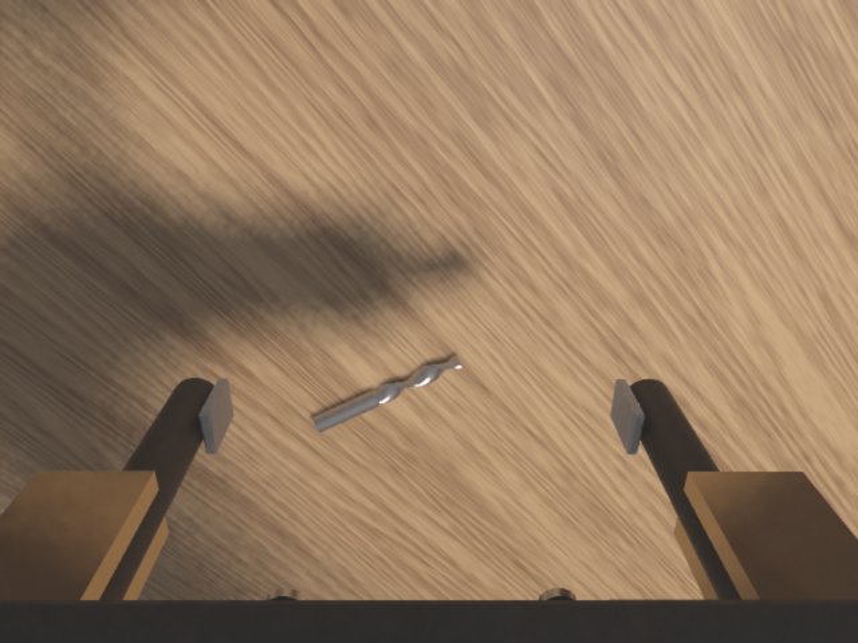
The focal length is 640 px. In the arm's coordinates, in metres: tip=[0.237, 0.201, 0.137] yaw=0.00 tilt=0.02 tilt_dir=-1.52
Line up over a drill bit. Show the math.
Drill bit: at (382, 395)
Spot straight below the gripper: (422, 243)
Offset right in the picture ~ -0.016 m
Offset up in the picture ~ -0.065 m
Picture right, in the arm's axes = (cos(yaw), sin(yaw)) = (cos(0.00), sin(0.00)) = (1.000, 0.000)
Picture up, in the arm's axes = (-sin(yaw), cos(yaw)) = (0.000, 1.000)
Move = offset right * picture right + offset up * picture up = -0.016 * (1.000, 0.000) + (-0.065) * (0.000, 1.000) = (-0.016, -0.065) m
Target = tip + move = (0.237, 0.201) + (-0.016, -0.065) = (0.221, 0.136) m
Distance to move = sqrt((-0.016)**2 + (-0.065)**2) = 0.067 m
Lined up to begin with (within 0.02 m)? 0.067 >= 0.02, so no
